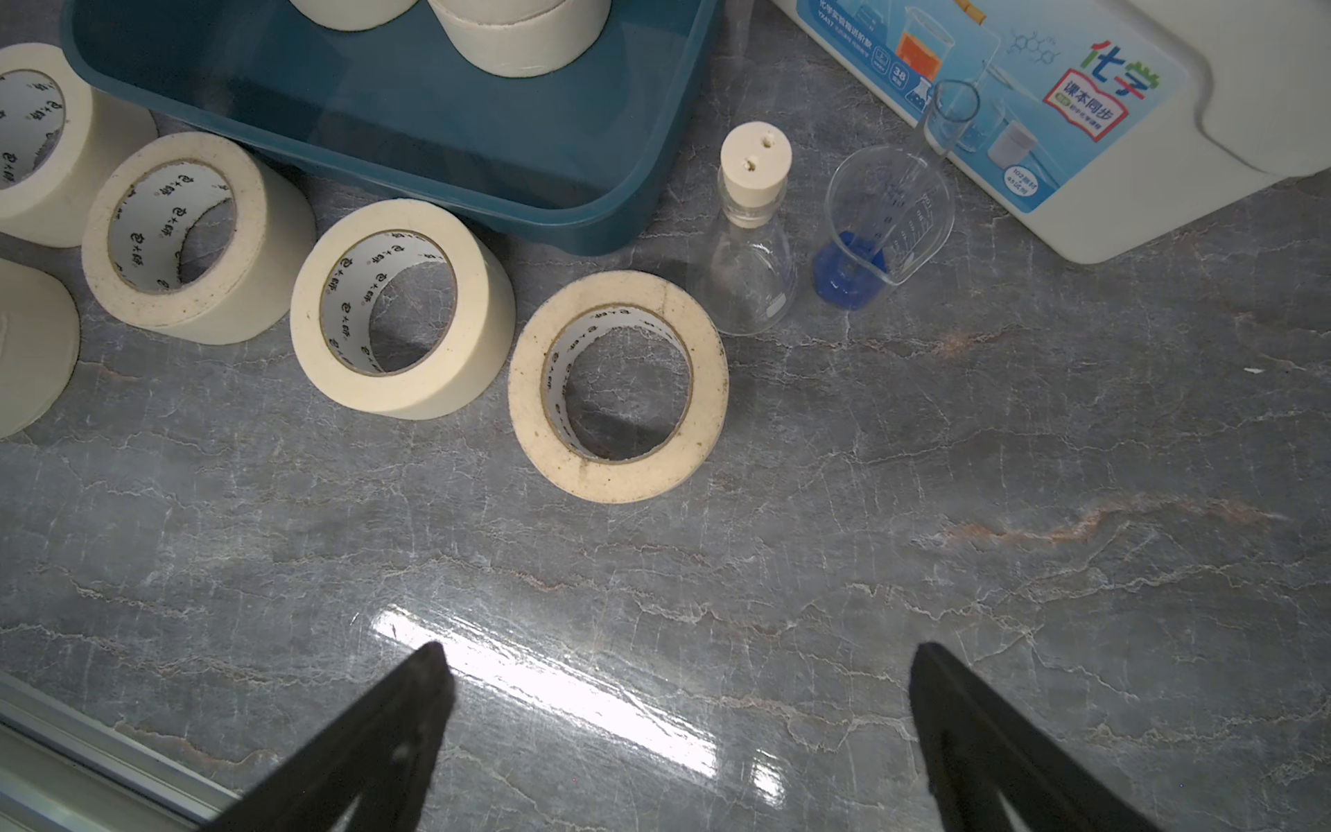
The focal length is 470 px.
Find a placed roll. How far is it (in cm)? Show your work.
Position in the image: (607, 301)
Edge pixels: (618, 271), (618, 503)
Size in pixels = 503 − 271 = 232 px
Real size ≈ 11.6 cm
Depth = focal length × real size / size in pixels = 470 × 11.6 / 232 = 23.5 cm
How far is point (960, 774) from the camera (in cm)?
8.3
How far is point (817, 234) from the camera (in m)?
0.289
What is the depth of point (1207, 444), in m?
0.256
